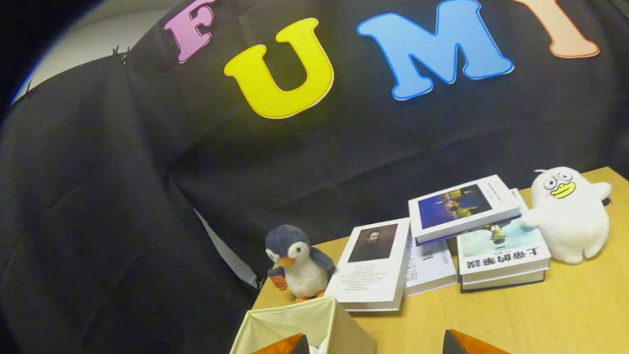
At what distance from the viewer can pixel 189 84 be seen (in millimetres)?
893

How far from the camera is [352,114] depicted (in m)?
0.781

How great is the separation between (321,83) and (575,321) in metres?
0.885

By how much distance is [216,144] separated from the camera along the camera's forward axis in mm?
957

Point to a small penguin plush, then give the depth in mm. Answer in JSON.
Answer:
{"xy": [296, 262], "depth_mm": 579}

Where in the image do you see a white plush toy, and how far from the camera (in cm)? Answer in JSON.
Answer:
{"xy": [569, 212], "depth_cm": 30.1}

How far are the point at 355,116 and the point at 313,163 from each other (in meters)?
0.224

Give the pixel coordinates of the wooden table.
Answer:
[604, 313]

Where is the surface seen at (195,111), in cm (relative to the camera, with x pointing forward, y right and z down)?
(92.7, -45.6, -30.2)

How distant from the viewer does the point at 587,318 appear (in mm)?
187

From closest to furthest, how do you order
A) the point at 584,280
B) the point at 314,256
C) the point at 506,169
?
the point at 584,280 → the point at 314,256 → the point at 506,169

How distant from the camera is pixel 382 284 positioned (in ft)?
1.499

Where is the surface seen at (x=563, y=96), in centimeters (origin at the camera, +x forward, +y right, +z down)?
(49.8, 67.1, -33.4)

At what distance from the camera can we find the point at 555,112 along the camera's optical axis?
1.748 ft

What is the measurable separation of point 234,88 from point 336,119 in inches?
15.03

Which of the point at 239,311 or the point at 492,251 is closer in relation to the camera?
the point at 492,251

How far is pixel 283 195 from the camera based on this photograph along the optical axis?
95.9cm

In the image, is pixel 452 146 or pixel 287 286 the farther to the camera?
pixel 452 146

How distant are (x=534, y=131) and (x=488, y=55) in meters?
0.295

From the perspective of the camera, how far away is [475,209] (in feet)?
1.597
